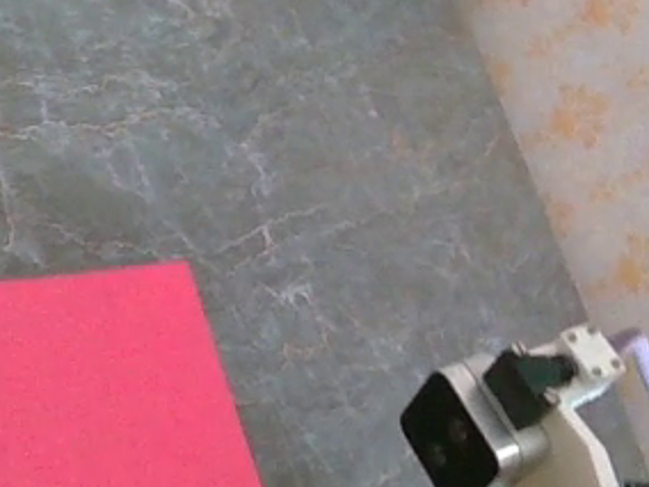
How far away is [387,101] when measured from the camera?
570 millimetres

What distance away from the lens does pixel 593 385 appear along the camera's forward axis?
29.4 centimetres

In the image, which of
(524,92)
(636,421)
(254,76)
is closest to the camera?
(254,76)

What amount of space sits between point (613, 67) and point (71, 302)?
0.592 meters

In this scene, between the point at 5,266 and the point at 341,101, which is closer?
the point at 5,266

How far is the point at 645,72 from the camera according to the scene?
0.750 m

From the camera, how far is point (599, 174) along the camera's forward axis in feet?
2.493

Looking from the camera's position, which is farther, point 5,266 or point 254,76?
point 254,76

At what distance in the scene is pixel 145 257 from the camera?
0.333m

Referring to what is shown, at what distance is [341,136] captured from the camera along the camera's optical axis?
0.502m

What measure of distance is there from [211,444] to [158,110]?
0.148 metres

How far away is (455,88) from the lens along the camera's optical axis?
0.677 metres

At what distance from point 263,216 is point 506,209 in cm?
28.4

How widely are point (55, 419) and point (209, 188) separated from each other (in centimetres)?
14.4

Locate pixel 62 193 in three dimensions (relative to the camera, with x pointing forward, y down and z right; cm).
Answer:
(31.5, -1.8, -9.3)

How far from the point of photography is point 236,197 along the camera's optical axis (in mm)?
396

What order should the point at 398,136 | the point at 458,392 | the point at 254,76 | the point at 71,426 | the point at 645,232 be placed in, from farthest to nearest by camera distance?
1. the point at 645,232
2. the point at 398,136
3. the point at 254,76
4. the point at 458,392
5. the point at 71,426

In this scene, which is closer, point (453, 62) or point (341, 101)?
point (341, 101)

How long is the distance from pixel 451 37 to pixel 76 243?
1.556 ft

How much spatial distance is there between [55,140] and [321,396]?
5.94 inches

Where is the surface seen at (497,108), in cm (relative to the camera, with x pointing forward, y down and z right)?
(73.0, -10.5, 13.4)

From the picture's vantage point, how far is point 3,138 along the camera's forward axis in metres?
0.305

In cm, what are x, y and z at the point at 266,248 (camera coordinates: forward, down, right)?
(39.7, 0.2, -2.6)
